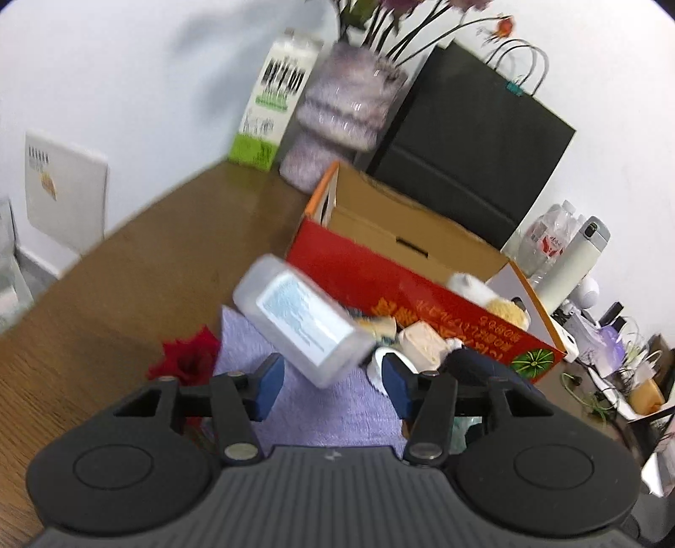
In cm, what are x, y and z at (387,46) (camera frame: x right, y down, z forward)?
(7.8, -34.8, 36.4)

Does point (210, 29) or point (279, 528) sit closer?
point (279, 528)

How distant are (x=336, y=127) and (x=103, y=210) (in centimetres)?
66.5

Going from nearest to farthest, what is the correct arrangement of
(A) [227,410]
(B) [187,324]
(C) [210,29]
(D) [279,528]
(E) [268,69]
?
(D) [279,528] < (A) [227,410] < (B) [187,324] < (E) [268,69] < (C) [210,29]

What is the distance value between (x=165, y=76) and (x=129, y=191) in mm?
294

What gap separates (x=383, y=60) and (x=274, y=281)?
1.170ft

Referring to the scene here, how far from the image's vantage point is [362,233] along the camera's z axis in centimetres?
44.7

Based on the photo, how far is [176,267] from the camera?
0.242 meters

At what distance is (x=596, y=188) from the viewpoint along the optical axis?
503mm

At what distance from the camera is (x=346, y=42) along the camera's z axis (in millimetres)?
350

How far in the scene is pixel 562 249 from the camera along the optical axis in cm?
54.4

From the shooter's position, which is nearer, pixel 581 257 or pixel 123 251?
pixel 123 251

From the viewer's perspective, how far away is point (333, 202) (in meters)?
0.453

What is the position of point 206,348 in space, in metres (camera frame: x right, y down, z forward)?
(-0.079, 0.041, 0.180)

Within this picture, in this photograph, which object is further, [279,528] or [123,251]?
[123,251]

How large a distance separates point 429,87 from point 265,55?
0.997ft

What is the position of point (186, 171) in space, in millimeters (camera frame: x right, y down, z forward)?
(-319, -239, 595)

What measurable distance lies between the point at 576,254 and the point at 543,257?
9.0 centimetres

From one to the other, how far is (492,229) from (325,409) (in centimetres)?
42.8

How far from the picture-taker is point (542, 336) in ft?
1.103

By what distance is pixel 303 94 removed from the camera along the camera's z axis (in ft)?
1.409

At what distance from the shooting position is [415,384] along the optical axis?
99 mm

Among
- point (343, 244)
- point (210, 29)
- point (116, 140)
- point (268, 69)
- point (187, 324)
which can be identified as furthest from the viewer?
point (116, 140)
